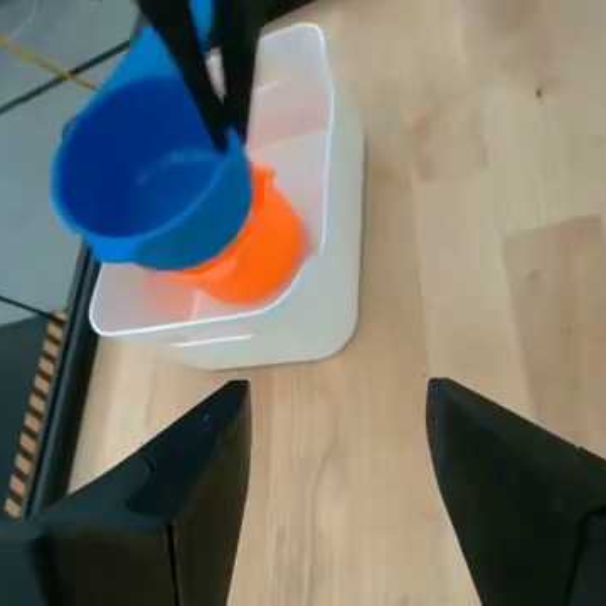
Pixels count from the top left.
- Is the orange cup at 256,253 located at the right of the gripper, in this picture? Reply YES or NO.
- NO
- Along the approach vector, what's the offset from the TCP to the orange cup at 256,253? Round it.
- ~20 cm
